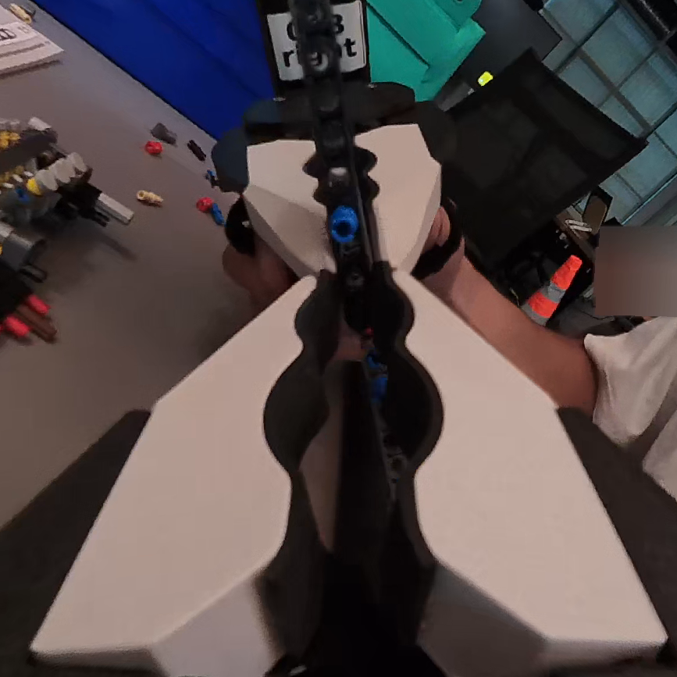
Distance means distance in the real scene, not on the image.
The vector from the spot at (49, 204) to the spot at (96, 282) has a length of 4 cm.
Of the spot at (49, 204) and the spot at (382, 292), the one with the larger depth is the spot at (49, 204).
The spot at (96, 282) is at a depth of 27 cm.
